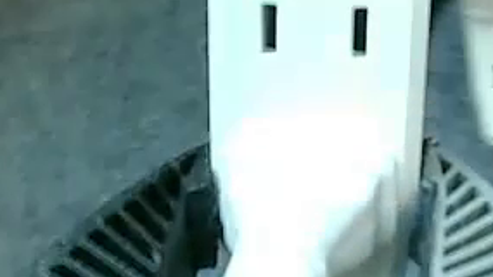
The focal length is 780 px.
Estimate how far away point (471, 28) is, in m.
0.217
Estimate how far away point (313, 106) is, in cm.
12.0
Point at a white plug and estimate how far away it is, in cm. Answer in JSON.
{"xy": [317, 26], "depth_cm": 11.7}
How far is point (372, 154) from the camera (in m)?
0.117
